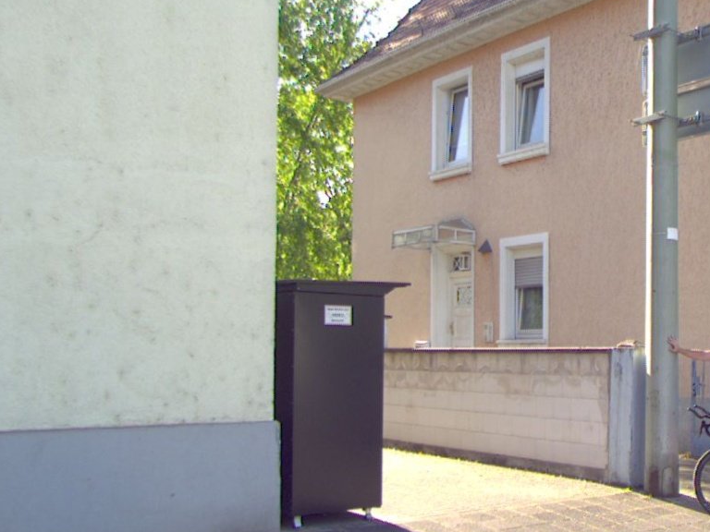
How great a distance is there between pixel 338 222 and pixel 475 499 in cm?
2298

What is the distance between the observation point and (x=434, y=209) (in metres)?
18.8

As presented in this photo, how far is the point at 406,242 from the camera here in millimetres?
18429

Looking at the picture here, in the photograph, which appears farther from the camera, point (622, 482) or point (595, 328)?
point (595, 328)

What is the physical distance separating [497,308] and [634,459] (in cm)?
757

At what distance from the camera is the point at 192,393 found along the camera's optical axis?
7.04 m

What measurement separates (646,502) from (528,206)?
850 centimetres

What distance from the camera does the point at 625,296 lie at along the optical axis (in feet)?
46.3

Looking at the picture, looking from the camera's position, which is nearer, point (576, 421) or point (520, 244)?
point (576, 421)

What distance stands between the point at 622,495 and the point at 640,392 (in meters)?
1.25

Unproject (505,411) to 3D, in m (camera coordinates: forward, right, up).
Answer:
(11.28, 1.88, -1.75)

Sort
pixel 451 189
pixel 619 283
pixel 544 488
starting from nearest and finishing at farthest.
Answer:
1. pixel 544 488
2. pixel 619 283
3. pixel 451 189

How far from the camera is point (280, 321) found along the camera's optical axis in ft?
25.7

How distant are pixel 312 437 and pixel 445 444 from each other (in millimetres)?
5128

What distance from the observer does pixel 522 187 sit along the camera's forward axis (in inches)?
647

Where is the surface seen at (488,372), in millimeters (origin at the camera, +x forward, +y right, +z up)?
(11589, 1707, -1306)

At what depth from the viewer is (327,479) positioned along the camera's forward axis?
7550 millimetres

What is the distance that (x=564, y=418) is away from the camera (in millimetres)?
10347

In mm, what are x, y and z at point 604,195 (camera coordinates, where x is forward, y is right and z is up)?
(14648, 4035, 1128)

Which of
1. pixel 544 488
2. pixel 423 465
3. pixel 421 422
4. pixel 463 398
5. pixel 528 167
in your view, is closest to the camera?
pixel 544 488

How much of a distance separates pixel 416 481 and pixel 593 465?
2004mm

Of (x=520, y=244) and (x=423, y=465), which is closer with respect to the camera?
(x=423, y=465)

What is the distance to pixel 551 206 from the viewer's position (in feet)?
51.6
